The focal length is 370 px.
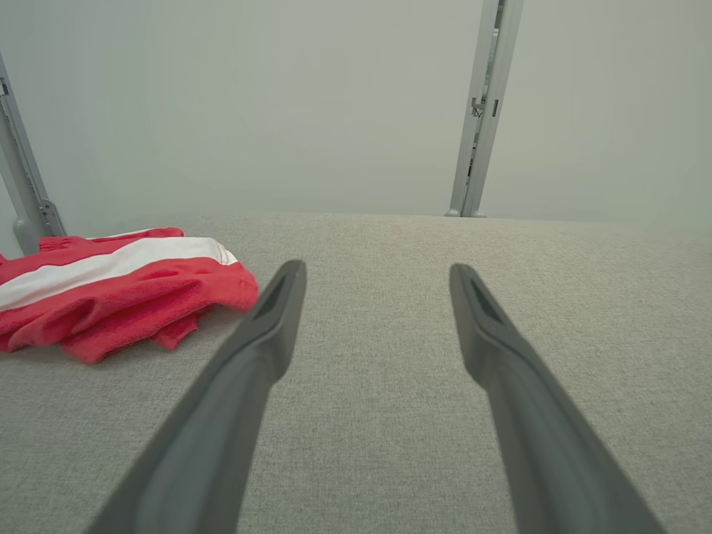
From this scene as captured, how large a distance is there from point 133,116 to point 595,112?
1016mm

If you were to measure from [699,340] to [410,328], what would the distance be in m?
0.26

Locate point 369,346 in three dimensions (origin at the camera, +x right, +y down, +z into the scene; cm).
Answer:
(1.1, 6.3, 28.6)

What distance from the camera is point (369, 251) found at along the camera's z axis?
41.4cm

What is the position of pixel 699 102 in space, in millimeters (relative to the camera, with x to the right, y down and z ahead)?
(779, -373, 755)

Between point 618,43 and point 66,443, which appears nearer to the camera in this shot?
point 66,443

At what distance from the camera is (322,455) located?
21.9cm

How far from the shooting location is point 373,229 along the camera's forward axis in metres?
0.47

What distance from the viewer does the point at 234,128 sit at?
2.589 feet

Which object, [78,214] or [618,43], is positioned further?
[78,214]

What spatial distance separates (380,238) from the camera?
0.44 metres

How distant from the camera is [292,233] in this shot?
44.9 centimetres

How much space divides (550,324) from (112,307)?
1.133ft

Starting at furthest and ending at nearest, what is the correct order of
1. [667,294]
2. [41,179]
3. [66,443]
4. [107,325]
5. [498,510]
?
[41,179], [667,294], [107,325], [66,443], [498,510]

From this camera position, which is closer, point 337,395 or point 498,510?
point 498,510

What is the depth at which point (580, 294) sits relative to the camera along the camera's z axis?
0.35m

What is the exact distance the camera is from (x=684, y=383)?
26.4cm

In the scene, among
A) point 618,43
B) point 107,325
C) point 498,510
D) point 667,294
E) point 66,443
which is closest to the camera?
point 498,510

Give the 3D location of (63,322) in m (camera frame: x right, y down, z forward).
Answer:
(-0.203, 0.038, 0.251)

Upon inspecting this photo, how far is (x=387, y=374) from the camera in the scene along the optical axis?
265 mm

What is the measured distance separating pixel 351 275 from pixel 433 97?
0.57 metres

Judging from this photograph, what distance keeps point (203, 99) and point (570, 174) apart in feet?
2.81
